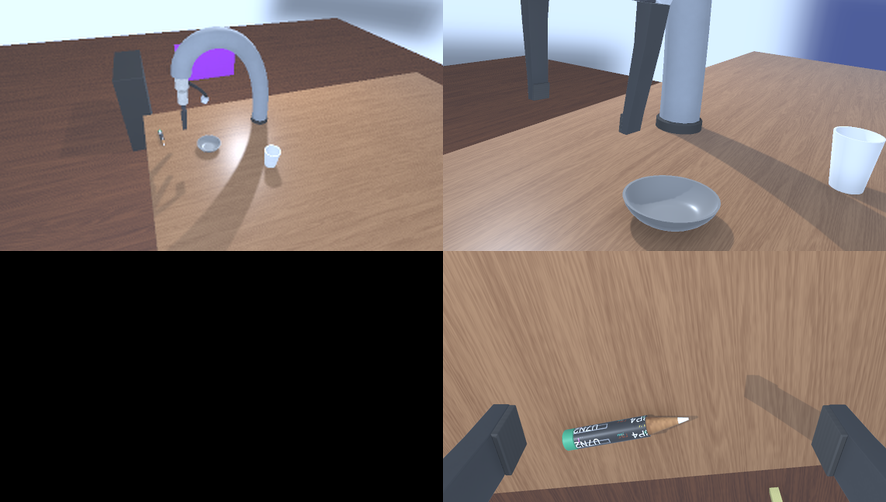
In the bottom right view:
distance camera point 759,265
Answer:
Point 759,265 sits about 230 millimeters away.
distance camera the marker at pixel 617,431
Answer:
The marker at pixel 617,431 sits about 293 millimeters away.
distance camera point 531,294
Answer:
Point 531,294 sits about 246 millimeters away.
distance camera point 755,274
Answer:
Point 755,274 sits about 234 millimeters away.
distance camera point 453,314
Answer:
Point 453,314 sits about 256 millimeters away.
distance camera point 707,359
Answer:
Point 707,359 sits about 271 millimeters away.
